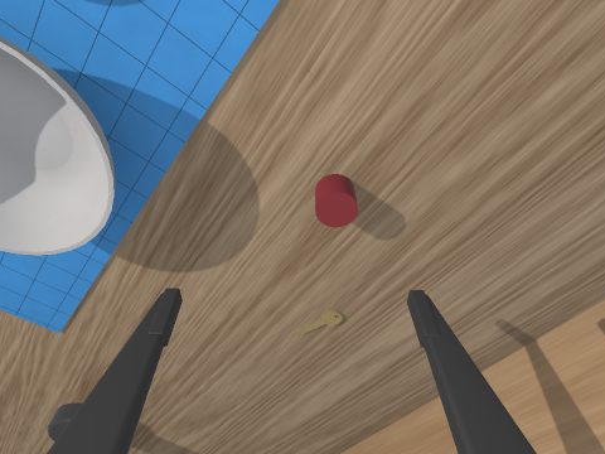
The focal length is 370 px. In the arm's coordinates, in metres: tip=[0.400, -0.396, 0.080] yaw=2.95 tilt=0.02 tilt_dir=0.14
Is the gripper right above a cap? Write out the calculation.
Cap: pixel (335, 201)
Going straight down, the gripper lands at: (300, 153)
Gap right in the picture ≈ 0.025 m
Gap up in the picture ≈ -0.022 m
Picture right, in the arm's axes = (cos(yaw), sin(yaw)) = (cos(2.95), sin(2.95)) = (-0.982, 0.190)
Picture up, in the arm's axes = (-sin(yaw), cos(yaw)) = (-0.190, -0.982)
Move = gap right × picture right + gap up × picture up = 0.025 × (-0.982, 0.190) + (-0.022) × (-0.190, -0.982) = (-0.020, 0.026) m
New position = tip + move = (0.400, -0.396) + (-0.020, 0.026) = (0.380, -0.370) m
Distance to move = √((-0.020)² + 0.026²) = 0.033 m
Lined up (within 0.02 m)? 0.033 ≥ 0.02, so no
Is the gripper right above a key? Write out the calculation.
Key: pixel (327, 318)
Going straight down, the gripper lands at: (300, 153)
Gap right in the picture ≈ 0.028 m
Gap up in the picture ≈ -0.166 m
Picture right, in the arm's axes = (cos(yaw), sin(yaw)) = (cos(2.95), sin(2.95)) = (-0.982, 0.190)
Picture up, in the arm's axes = (-sin(yaw), cos(yaw)) = (-0.190, -0.982)
Move = gap right × picture right + gap up × picture up = 0.028 × (-0.982, 0.190) + (-0.166) × (-0.190, -0.982) = (0.004, 0.168) m
New position = tip + move = (0.400, -0.396) + (0.004, 0.168) = (0.404, -0.228) m
Distance to move = √(0.004² + 0.168²) = 0.168 m
Lined up (within 0.02 m)? 0.168 ≥ 0.02, so no
